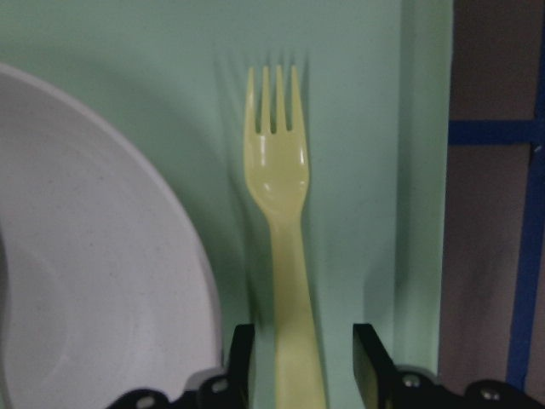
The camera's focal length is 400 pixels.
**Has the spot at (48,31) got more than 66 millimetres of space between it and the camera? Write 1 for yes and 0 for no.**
1

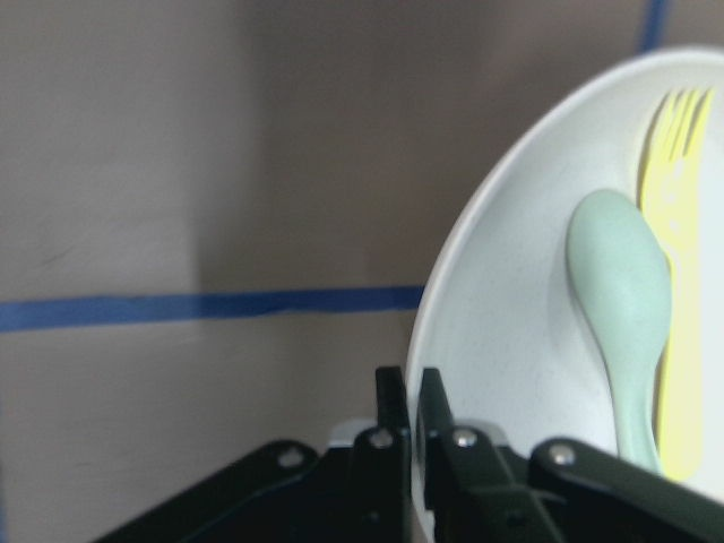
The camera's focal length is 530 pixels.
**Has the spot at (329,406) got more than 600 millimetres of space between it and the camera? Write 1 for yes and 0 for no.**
0

